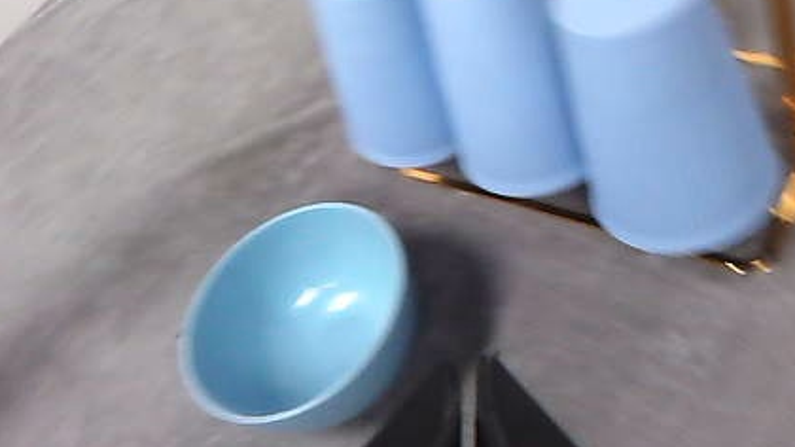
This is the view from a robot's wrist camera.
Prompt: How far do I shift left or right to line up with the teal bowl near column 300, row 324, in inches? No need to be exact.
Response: Measured left/right from the fingertips, the teal bowl near column 300, row 324 sits 3 in left.

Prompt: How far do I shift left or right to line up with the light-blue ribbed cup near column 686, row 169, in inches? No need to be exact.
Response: Measured left/right from the fingertips, the light-blue ribbed cup near column 686, row 169 sits 3 in right.

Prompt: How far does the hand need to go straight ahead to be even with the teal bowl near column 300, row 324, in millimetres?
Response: The approach-axis offset between the TCP and the teal bowl near column 300, row 324 is 292 mm.

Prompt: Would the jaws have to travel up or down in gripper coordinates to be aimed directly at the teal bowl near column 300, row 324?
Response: In gripper coordinates, pointing straight at the teal bowl near column 300, row 324 requires the gripper to move down.

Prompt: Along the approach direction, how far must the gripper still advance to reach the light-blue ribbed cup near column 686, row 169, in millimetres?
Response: The approach depth from the fingertips to the light-blue ribbed cup near column 686, row 169 is about 207 mm.

